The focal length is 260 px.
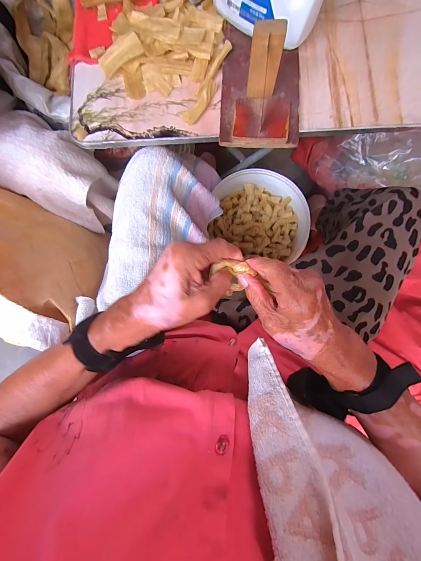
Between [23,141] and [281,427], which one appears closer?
[281,427]

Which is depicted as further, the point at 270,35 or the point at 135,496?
the point at 270,35

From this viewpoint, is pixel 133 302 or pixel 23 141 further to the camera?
pixel 23 141

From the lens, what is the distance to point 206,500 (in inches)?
7.57

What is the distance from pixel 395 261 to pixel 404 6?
42.3cm

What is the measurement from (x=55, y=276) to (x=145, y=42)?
0.40 metres

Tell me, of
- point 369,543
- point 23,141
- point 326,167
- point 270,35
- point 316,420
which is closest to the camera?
point 369,543

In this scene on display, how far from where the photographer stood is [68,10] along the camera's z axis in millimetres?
473

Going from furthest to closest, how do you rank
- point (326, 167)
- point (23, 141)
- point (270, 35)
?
point (326, 167)
point (23, 141)
point (270, 35)

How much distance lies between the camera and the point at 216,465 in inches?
8.18

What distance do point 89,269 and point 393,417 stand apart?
0.49m

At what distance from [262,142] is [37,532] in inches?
18.49

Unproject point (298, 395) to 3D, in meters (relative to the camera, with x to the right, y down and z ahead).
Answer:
(0.095, 0.124, 0.279)

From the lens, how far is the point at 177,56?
16.15 inches

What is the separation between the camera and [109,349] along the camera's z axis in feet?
0.80

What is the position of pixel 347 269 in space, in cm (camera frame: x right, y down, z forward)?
(21.0, -1.6, 39.6)

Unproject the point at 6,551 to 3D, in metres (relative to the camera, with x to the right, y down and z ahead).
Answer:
(-0.127, 0.168, 0.160)

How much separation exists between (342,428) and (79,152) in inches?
23.38

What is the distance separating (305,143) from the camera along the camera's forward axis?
0.86 meters

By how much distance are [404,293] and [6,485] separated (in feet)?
2.72

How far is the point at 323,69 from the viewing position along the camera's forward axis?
1.352ft

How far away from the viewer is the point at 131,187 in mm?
433

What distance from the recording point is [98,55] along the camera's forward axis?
43.1 centimetres
